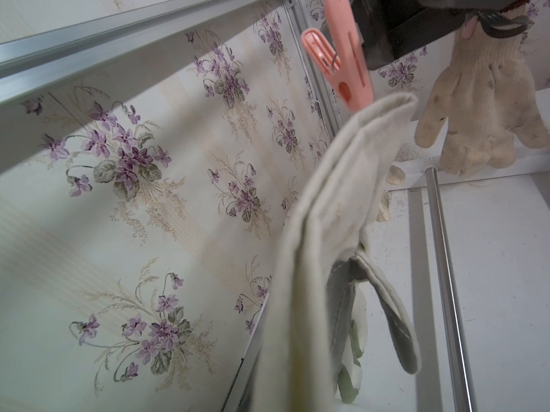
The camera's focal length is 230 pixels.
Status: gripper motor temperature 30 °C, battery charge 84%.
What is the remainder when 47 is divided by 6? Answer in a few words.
The remainder is 5
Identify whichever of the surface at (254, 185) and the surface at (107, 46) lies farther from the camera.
surface at (254, 185)
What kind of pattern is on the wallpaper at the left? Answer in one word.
Floral
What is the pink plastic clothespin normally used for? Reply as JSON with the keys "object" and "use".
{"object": "pink plastic clothespin", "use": "holding laundry in place while it dries"}
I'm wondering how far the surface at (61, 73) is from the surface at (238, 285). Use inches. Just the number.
12.7
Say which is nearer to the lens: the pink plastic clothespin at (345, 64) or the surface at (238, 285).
pink plastic clothespin at (345, 64)
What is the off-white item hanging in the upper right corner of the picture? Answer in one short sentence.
It is a work glove.
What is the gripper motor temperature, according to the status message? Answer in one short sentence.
The gripper motor temperature is 30 °C.
